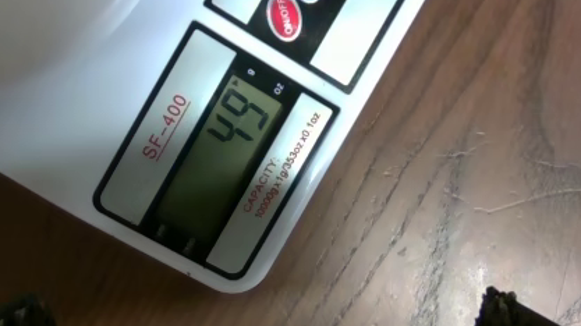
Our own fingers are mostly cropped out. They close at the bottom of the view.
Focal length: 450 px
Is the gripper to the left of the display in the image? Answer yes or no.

No

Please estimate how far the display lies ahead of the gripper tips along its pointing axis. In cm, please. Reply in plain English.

The display: 6.1 cm.

